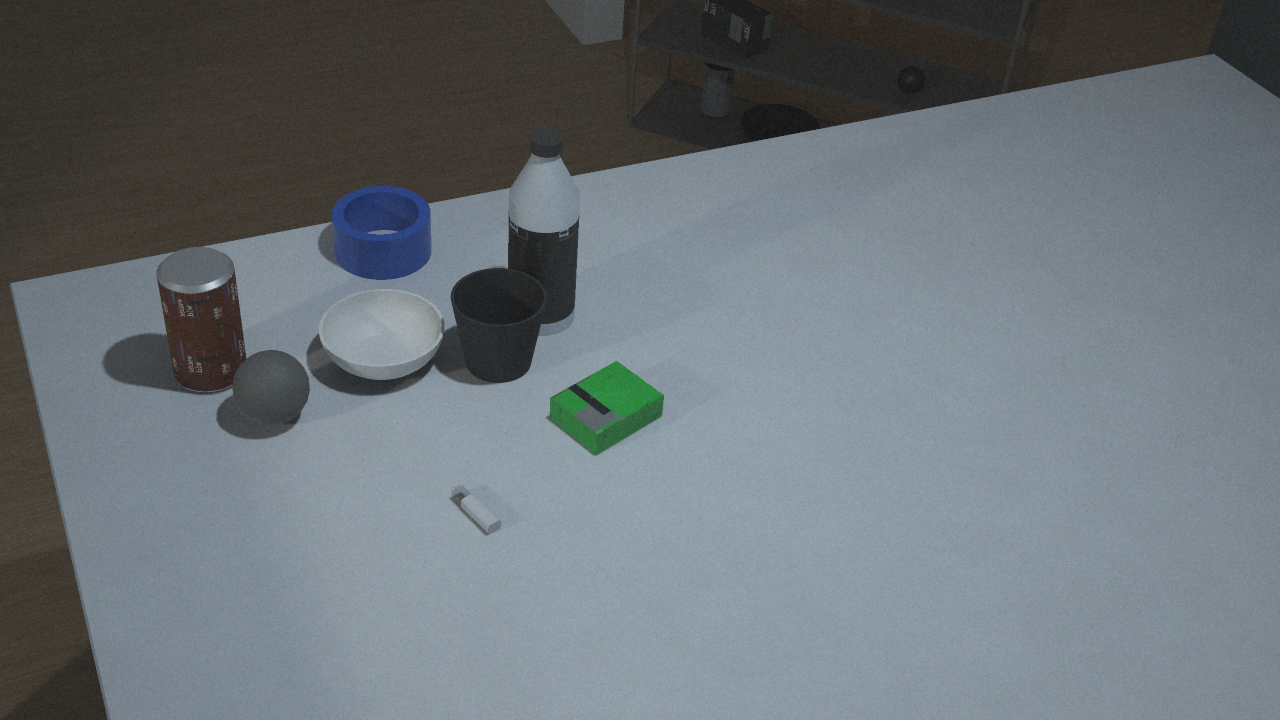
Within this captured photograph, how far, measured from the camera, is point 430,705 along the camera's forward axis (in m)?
1.117

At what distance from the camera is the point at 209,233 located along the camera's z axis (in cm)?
282.0

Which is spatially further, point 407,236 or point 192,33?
point 192,33

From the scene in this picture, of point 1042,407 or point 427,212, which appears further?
point 427,212

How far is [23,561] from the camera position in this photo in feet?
7.128

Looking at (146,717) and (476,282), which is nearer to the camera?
(146,717)

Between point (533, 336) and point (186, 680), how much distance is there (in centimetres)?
44.1

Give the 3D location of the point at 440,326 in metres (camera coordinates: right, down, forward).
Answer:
(-0.188, -0.032, 1.408)

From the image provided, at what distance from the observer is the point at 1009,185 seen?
5.678 feet

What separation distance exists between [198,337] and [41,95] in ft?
6.910

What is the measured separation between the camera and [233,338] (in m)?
1.343

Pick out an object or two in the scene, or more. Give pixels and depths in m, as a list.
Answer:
- box (606, 407): 1.346 m
- bottle (546, 228): 1.380 m

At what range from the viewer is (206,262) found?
131.6cm

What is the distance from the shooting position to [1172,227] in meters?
1.685

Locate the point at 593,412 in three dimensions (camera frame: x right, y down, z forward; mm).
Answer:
(-42, 47, 1340)

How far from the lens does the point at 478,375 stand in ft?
4.602

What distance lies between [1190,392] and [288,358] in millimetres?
861

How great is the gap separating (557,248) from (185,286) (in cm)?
33.6
